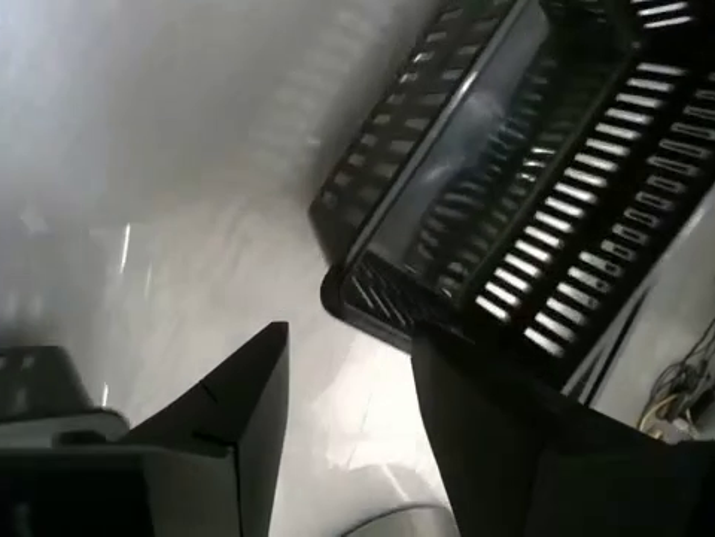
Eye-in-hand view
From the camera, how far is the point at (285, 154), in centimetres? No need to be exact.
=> 15
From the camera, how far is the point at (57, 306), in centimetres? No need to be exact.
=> 13
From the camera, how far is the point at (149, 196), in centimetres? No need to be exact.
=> 14
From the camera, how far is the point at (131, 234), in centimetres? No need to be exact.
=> 14
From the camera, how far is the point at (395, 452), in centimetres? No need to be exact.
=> 24
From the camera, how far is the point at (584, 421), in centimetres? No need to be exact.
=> 7
